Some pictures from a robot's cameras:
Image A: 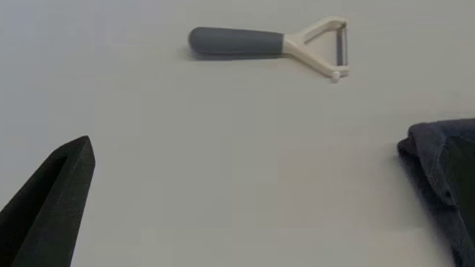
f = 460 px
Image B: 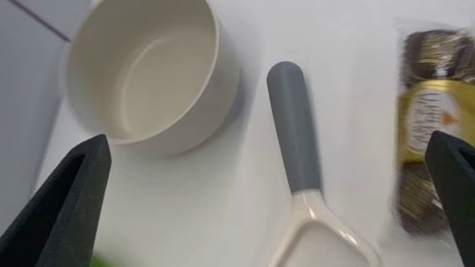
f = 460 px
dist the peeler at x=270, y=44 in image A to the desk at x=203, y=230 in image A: 179 millimetres.
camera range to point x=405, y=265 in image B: 254 millimetres.
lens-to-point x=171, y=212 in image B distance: 321 millimetres.
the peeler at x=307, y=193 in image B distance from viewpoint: 274 millimetres.
